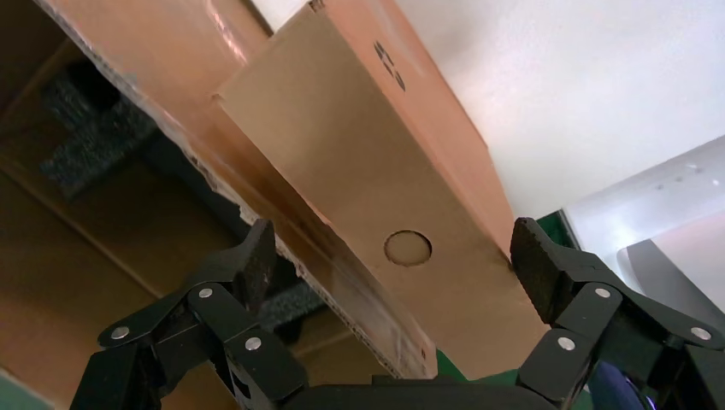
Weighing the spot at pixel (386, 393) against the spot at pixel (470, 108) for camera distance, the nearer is the spot at pixel (386, 393).
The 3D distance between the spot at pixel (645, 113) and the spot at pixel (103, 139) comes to forty centimetres.
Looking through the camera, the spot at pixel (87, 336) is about twenty-seven centimetres away.
